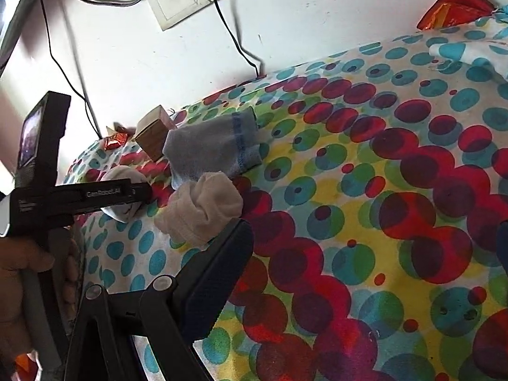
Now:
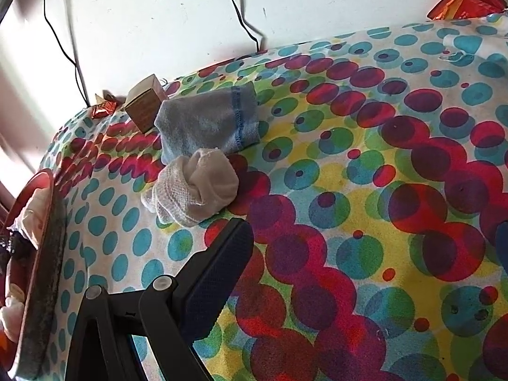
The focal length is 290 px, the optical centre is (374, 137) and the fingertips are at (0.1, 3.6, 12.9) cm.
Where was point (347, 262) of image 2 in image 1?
[342, 269]
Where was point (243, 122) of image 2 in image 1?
[244, 145]
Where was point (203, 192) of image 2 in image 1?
[209, 212]
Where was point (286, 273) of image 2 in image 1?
[287, 283]
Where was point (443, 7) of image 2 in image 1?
[431, 17]
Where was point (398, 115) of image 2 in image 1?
[388, 128]
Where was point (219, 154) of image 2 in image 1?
[222, 176]
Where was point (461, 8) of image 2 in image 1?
[449, 15]
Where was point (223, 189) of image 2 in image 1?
[228, 208]
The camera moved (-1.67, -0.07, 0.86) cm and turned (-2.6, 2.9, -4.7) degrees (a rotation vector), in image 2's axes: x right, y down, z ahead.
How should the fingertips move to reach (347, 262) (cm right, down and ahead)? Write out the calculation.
Same point in image 1: (342, 269)
Lens distortion: too large to triangulate
Depth by eye ≈ 13.7 cm
Right of the camera ≈ -1.3 cm
Down from the camera ≈ 6.4 cm
From the fingertips = (right, down, depth) - fingertips = (-1.3, 6.4, 13.7) - (0.1, 3.6, 12.9) = (-1.4, 2.8, 0.8) cm
Would the fingertips close on that exact spot? no
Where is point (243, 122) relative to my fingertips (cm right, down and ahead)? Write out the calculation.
Same point in image 1: (244, 145)
Lens distortion: small
Without the rotation = (244, 145) rotated by (2.6, -2.9, 4.7) degrees = (226, 120)
Parallax in x = 226 - 243 = -17 px
Pixels from centre = 226 - 374 = -148 px
Depth = (focal length * move right - pixels from centre * move ahead) / parallax = (290 * (-1.67) - (-148) * 0.86) / (-17) = (-484.3 - (-127.28)) / (-17) = -357.02 / (-17) = 21.0 cm
Right of the camera ≈ -10.2 cm
Down from the camera ≈ -1.2 cm
From the fingertips = (right, down, depth) - fingertips = (-10.2, -1.2, 21.0) - (0.1, 3.6, 12.9) = (-10.3, -4.8, 8.1) cm
Would the fingertips close on that exact spot? no
